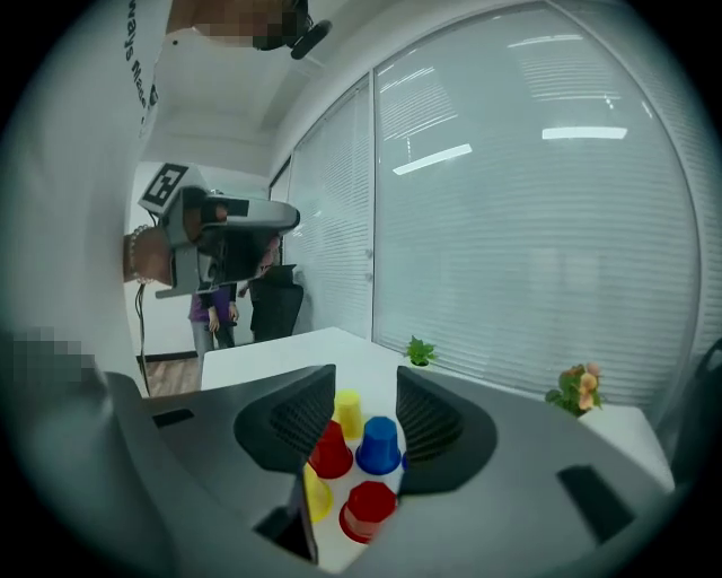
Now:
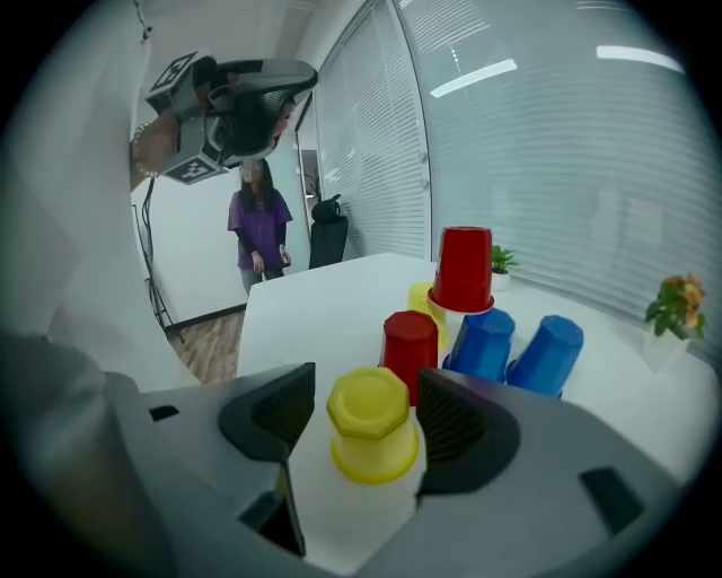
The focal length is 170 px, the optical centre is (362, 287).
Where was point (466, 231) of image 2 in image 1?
moved
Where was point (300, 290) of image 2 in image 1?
[252, 369]
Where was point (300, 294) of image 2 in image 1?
[251, 373]
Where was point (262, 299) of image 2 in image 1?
[216, 374]
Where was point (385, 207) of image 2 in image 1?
[336, 286]
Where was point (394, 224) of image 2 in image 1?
[342, 303]
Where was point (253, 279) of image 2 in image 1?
[203, 335]
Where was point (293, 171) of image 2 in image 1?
hidden
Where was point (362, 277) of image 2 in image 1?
[308, 358]
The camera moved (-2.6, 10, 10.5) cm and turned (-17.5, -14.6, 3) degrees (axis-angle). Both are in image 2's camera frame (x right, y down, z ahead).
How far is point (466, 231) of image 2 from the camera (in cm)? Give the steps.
Same point in image 1: it moved, so can't triangulate
Depth by eye ≈ 13.1 cm
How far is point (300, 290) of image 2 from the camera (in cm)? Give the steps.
Same point in image 1: (252, 369)
Lens distortion: too large to triangulate
Depth by eye ≈ 46.1 cm
